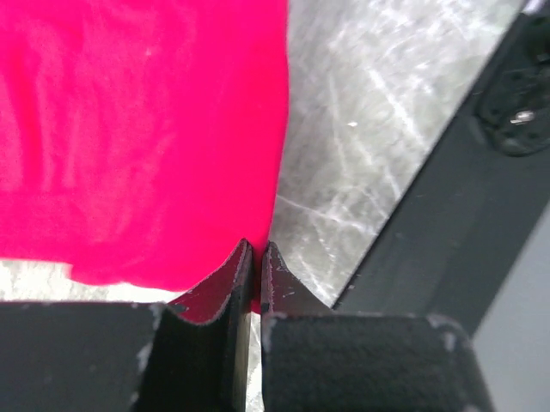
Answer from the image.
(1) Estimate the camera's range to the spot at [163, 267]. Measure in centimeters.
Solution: I'd say 28.6 cm.
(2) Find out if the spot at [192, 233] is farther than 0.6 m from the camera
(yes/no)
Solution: no
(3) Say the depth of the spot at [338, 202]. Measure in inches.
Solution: That's 12.0 in.
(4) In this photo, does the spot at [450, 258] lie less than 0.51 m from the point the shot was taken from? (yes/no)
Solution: yes
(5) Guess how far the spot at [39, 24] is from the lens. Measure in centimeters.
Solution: The depth is 28.3 cm.
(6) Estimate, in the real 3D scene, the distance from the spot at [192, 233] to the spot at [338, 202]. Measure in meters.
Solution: Somewhere around 0.132 m.
